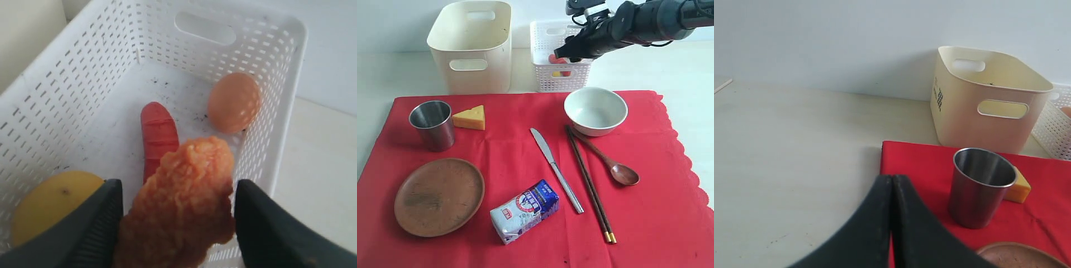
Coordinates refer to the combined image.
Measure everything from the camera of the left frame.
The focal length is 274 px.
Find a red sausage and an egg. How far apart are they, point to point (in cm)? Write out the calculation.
Red sausage: pixel (157, 136), depth ≈ 20.9 cm
Egg: pixel (234, 102), depth ≈ 21.3 cm
Offset in the image plane ≈ 6.5 cm
Depth offset = 21.3 − 20.9 = 0.4 cm
Straight-line distance = √(offset in the image plane² + depth offset²) = √(6.5² + 0.4²) = 6.5 cm
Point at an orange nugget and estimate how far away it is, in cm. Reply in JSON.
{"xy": [184, 206], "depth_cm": 9.2}
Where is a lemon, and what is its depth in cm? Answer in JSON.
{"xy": [53, 203], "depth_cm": 15.2}
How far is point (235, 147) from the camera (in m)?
0.231
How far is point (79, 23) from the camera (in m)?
0.179
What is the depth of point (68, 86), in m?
0.189
